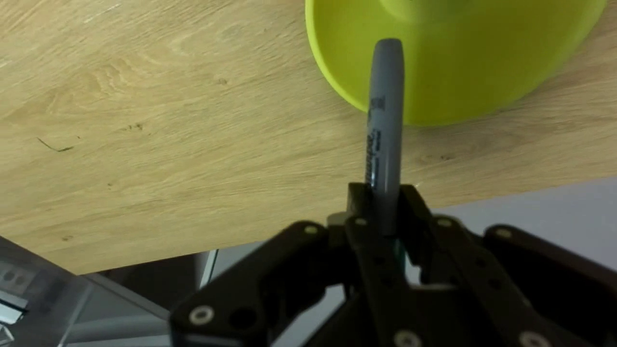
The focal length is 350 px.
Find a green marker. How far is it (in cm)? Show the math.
Position in the image: (386, 106)
Edge pixels: (367, 136), (401, 138)
Apparent size = sqrt((401 - 367)^2 + (138 - 136)^2) = 34 px
True size ≈ 1.5 cm
Distance = focal length * true size / apparent size = 350 * 1.5 / 34 = 15.4 cm
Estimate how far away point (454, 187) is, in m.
0.415
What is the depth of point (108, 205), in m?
0.515
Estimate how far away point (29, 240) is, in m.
0.605
